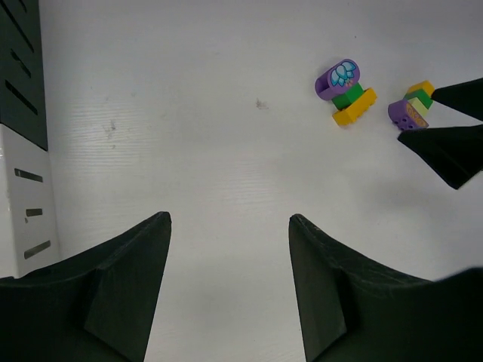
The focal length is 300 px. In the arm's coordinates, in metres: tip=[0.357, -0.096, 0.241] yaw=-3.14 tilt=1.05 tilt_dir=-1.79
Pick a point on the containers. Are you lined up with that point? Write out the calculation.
Containers: at (22, 189)
Spot straight below the gripper: (167, 220)
Gap right in the picture ≈ -0.123 m
Gap up in the picture ≈ 0.022 m
Picture right, in the arm's axes = (cos(yaw), sin(yaw)) = (cos(-3.14), sin(-3.14)) = (-1.000, -0.002)
Picture up, in the arm's axes = (-sin(yaw), cos(yaw)) = (0.002, -1.000)
Move = gap right × picture right + gap up × picture up = -0.123 × (-1.000, -0.002) + 0.022 × (0.002, -1.000) = (0.123, -0.022) m
Goal = tip + move = (0.357, -0.096) + (0.123, -0.022) = (0.480, -0.118) m
Length of the move = √(0.123² + (-0.022)²) = 0.125 m
Lined up (within 0.02 m)? 0.125 ≥ 0.02, so no
